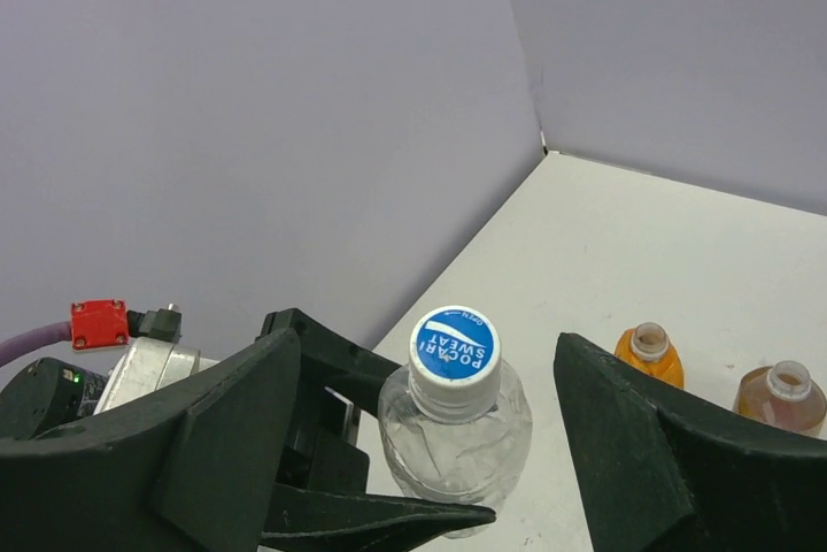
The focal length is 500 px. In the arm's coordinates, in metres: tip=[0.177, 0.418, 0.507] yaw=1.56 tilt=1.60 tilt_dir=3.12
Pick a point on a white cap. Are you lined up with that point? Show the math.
White cap: pixel (454, 344)
Spot straight below the gripper: (435, 352)
Gap right in the image ≈ 0.006 m
Gap up in the image ≈ 0.002 m
Image right, in the arm's axes = (cos(yaw), sin(yaw)) = (cos(1.56), sin(1.56)) = (0.011, 1.000)
Image up, in the arm's axes = (-sin(yaw), cos(yaw)) = (-1.000, 0.011)
Move = gap right * image right + gap up * image up = 0.006 * (0.011, 1.000) + 0.002 * (-1.000, 0.011) = (-0.002, 0.006) m
Target = tip + move = (0.177, 0.418) + (-0.002, 0.006) = (0.175, 0.424) m
Length of the move = sqrt((-0.002)^2 + 0.006^2) = 0.006 m
Lined up (within 0.02 m)? 0.006 < 0.02, so yes
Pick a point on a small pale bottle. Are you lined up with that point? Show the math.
Small pale bottle: pixel (781, 401)
Spot straight below the gripper: (435, 352)
Gap right in the image ≈ 0.190 m
Gap up in the image ≈ 0.112 m (measured in the arm's xy plane; from this camera angle, the point appears below the landing spot)
Image right, in the arm's axes = (cos(yaw), sin(yaw)) = (cos(1.56), sin(1.56)) = (0.011, 1.000)
Image up, in the arm's axes = (-sin(yaw), cos(yaw)) = (-1.000, 0.011)
Move = gap right * image right + gap up * image up = 0.190 * (0.011, 1.000) + 0.112 * (-1.000, 0.011) = (-0.110, 0.191) m
Target = tip + move = (0.177, 0.418) + (-0.110, 0.191) = (0.067, 0.609) m
Length of the move = sqrt((-0.110)^2 + 0.191^2) = 0.220 m
Lined up (within 0.02 m)? 0.220 >= 0.02, so no
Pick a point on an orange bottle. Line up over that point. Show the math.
Orange bottle: pixel (647, 350)
Spot straight below the gripper: (435, 352)
Gap right in the image ≈ 0.095 m
Gap up in the image ≈ 0.158 m
Image right, in the arm's axes = (cos(yaw), sin(yaw)) = (cos(1.56), sin(1.56)) = (0.011, 1.000)
Image up, in the arm's axes = (-sin(yaw), cos(yaw)) = (-1.000, 0.011)
Move = gap right * image right + gap up * image up = 0.095 * (0.011, 1.000) + 0.158 * (-1.000, 0.011) = (-0.157, 0.097) m
Target = tip + move = (0.177, 0.418) + (-0.157, 0.097) = (0.020, 0.515) m
Length of the move = sqrt((-0.157)^2 + 0.097^2) = 0.185 m
Lined up before the move (within 0.02 m)? 0.185 >= 0.02, so no
